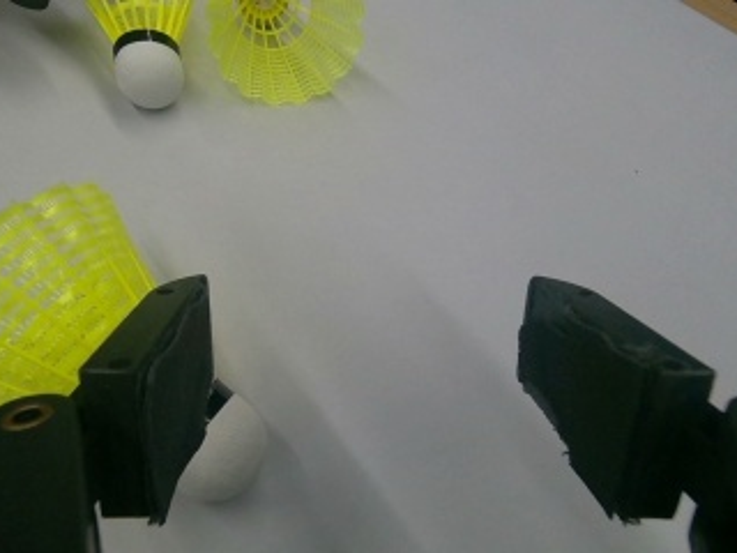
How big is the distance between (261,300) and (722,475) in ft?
0.42

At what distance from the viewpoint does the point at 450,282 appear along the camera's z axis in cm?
18.4

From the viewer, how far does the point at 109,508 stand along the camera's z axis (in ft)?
0.21

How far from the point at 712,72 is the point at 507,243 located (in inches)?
7.92

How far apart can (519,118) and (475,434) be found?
0.514 feet

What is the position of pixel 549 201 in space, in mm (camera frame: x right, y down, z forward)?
(75, -31, 217)

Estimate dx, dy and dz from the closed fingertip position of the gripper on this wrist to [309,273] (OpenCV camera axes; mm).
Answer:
(-19, -8, 61)

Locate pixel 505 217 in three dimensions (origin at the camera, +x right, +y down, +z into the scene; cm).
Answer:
(5.4, -2.4, 20.7)

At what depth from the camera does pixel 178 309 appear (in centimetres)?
8.1

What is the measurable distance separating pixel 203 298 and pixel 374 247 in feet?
0.33

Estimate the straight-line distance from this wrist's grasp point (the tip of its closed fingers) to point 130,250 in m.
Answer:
0.06

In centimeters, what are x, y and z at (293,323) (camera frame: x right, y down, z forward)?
(-2.5, 1.5, 16.2)

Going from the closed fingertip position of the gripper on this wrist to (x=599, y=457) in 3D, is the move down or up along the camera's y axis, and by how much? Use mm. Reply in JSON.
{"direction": "down", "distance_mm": 22}

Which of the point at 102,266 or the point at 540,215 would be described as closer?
the point at 102,266

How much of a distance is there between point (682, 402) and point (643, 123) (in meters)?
0.23

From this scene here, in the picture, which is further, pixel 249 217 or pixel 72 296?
pixel 249 217

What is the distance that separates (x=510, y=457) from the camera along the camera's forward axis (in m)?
0.15

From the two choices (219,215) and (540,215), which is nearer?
(219,215)

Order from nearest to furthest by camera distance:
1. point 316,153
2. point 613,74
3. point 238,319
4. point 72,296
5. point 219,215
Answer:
point 72,296 < point 238,319 < point 219,215 < point 316,153 < point 613,74

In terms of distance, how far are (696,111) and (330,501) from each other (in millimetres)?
271

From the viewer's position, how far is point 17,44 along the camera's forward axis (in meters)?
0.21

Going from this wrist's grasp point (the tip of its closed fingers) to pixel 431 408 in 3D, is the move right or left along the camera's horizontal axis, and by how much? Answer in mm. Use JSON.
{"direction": "right", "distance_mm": 21}

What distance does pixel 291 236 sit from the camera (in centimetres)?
18.1

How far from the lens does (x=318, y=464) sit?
140 millimetres

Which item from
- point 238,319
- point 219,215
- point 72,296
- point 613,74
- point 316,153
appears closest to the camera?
point 72,296

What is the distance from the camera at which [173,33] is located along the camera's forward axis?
0.20 meters

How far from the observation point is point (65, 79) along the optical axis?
204 millimetres
